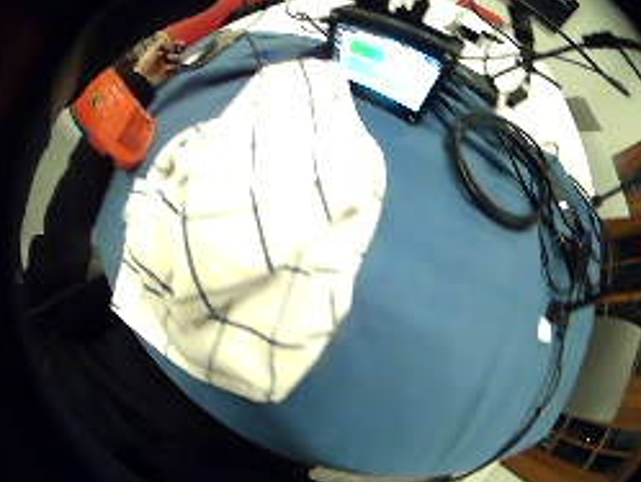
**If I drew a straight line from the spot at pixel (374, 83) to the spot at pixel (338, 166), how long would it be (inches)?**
5 in

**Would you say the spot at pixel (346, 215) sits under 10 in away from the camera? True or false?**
true

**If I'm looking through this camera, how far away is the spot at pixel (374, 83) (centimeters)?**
19 cm

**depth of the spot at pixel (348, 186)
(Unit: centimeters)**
15 cm

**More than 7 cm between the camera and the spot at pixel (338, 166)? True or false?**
true

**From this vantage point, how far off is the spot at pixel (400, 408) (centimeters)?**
13 cm

